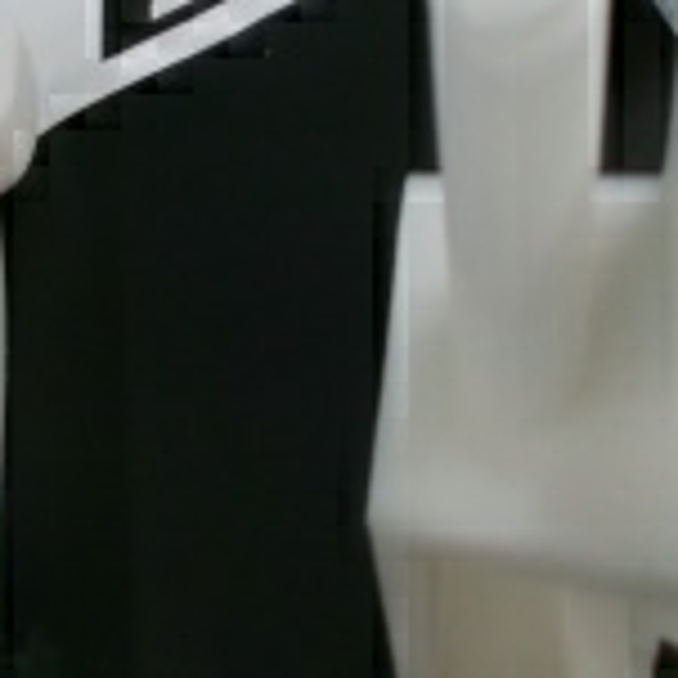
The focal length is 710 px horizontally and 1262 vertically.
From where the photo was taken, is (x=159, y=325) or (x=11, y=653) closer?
(x=11, y=653)

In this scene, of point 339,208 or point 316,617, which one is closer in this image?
point 316,617

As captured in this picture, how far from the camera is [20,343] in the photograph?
7.77 inches

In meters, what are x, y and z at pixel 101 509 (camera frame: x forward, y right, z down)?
(0.172, -0.058, 0.024)

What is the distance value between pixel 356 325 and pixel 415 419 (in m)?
0.097

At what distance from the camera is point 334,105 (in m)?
0.206

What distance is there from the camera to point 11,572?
0.171 metres

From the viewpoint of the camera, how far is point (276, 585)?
15.6 centimetres

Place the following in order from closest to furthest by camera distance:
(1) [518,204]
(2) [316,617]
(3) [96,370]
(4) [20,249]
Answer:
(1) [518,204]
(2) [316,617]
(3) [96,370]
(4) [20,249]

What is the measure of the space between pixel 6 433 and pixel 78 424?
0.021m

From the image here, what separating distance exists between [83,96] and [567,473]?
0.649ft

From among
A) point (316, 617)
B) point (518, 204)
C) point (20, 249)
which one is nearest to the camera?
point (518, 204)

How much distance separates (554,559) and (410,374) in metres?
0.019

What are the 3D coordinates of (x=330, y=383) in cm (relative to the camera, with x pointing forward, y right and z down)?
(17.2, -0.2, 0.6)

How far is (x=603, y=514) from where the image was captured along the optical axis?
72mm

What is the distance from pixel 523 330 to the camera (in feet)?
0.231

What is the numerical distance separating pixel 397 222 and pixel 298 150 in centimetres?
3.4

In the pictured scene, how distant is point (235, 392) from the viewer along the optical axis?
17.6 centimetres

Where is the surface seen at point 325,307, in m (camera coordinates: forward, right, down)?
(0.181, -0.003, -0.005)

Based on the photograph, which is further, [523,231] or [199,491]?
[199,491]

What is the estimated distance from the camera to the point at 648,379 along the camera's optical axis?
0.077 m

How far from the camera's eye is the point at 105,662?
0.157 metres

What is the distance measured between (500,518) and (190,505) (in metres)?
0.107
